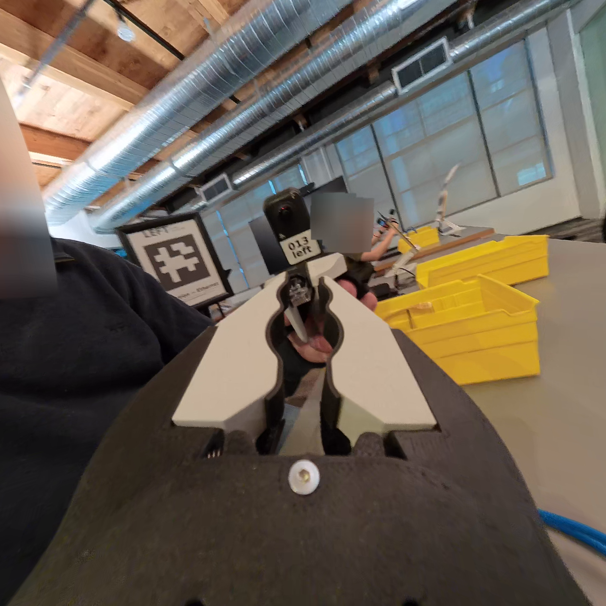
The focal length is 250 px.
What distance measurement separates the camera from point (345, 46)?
2.582m

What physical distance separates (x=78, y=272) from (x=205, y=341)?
398 millimetres

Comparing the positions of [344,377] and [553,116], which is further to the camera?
[553,116]

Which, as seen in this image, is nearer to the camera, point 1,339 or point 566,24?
point 1,339

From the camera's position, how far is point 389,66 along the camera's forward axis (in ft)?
12.729

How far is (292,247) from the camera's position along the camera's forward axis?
0.962 ft

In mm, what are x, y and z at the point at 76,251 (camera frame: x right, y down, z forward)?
(-331, -76, 372)

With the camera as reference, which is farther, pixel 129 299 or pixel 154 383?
pixel 129 299

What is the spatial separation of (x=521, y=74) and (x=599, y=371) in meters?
5.711

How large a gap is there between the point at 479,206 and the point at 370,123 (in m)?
2.394

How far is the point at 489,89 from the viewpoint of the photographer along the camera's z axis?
3.939m

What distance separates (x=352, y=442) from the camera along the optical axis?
0.074 m

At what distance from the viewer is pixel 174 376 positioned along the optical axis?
0.075 meters

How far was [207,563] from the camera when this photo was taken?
0.130 ft

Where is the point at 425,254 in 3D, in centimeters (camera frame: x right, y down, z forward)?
(82.6, -32.9, 171.3)

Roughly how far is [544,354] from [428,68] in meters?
4.644

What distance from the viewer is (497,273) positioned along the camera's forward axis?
67.6cm
